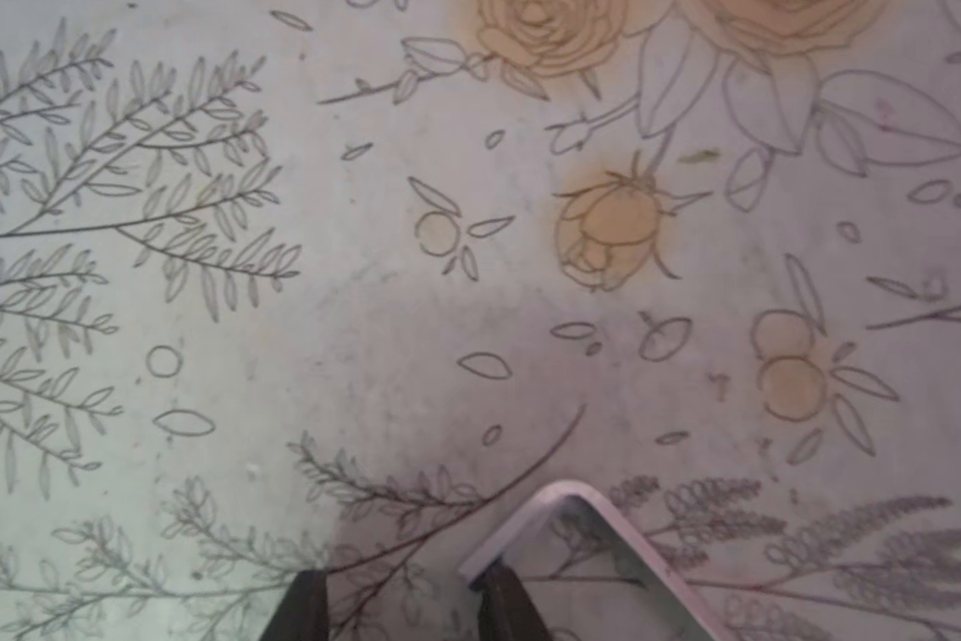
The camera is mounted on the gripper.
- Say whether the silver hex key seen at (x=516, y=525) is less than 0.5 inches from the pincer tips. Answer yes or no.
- No.
